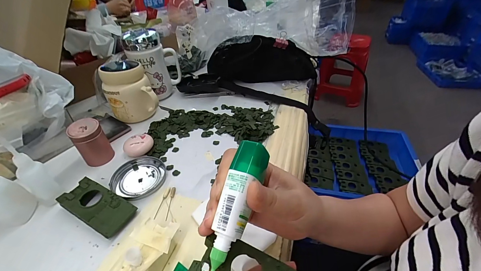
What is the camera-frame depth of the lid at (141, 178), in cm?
34.9
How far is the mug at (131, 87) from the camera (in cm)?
44.9
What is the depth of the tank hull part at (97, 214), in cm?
30.3
